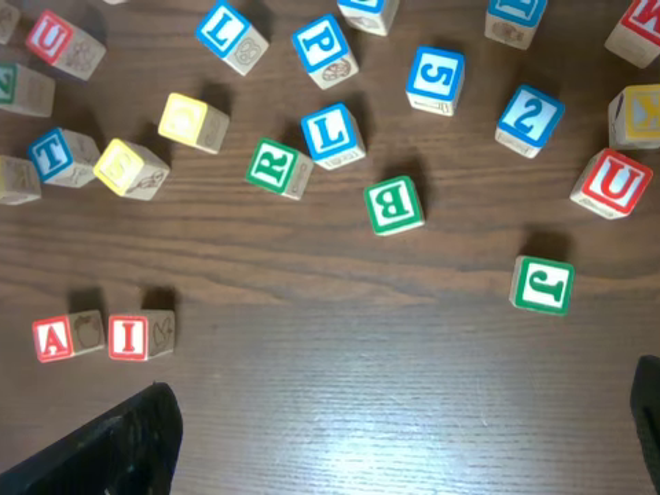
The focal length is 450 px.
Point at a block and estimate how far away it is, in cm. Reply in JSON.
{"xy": [534, 112], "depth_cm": 26.1}
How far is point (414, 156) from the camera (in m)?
0.30
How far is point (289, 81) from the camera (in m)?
0.32
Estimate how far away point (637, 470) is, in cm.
27.7
